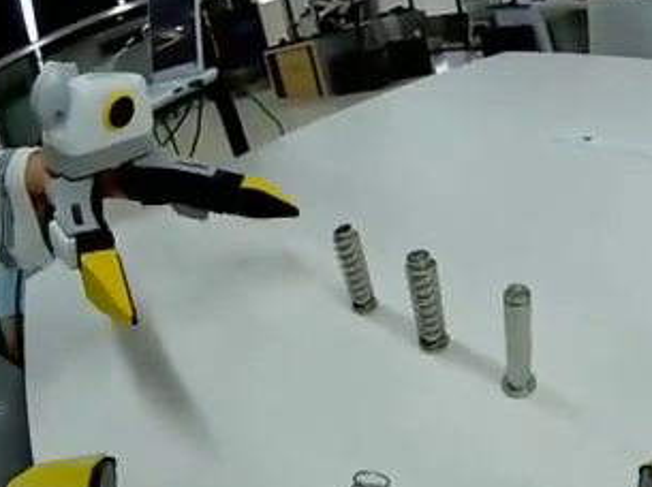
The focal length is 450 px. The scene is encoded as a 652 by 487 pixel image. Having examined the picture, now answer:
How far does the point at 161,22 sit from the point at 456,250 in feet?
2.411

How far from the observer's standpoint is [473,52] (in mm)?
4396

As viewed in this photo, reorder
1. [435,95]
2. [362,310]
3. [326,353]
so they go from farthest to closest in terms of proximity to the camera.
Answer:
[435,95] > [362,310] > [326,353]

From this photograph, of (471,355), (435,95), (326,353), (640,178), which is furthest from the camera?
(435,95)

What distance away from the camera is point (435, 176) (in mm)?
447

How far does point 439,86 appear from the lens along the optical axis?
833 millimetres

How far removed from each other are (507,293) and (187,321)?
24.7 centimetres

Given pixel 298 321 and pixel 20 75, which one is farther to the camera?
pixel 20 75

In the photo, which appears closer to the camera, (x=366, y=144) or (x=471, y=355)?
(x=471, y=355)

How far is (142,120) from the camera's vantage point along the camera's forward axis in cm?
29.5

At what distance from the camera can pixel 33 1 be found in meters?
4.278

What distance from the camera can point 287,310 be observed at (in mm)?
312

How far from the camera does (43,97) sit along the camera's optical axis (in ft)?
0.801

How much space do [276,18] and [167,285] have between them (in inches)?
244.97

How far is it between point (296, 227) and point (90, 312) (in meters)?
0.221

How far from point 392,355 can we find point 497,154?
302 mm

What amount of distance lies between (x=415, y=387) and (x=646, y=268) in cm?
17.2

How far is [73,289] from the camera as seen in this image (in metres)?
0.467

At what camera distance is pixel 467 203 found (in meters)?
0.379

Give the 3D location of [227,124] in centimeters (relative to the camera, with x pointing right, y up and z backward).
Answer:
(-19.7, 23.5, -86.5)

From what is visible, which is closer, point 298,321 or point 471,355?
point 471,355

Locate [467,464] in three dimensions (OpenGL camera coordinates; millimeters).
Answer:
(59, -95, -171)

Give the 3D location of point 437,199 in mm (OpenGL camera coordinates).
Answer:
(99, 40, -398)
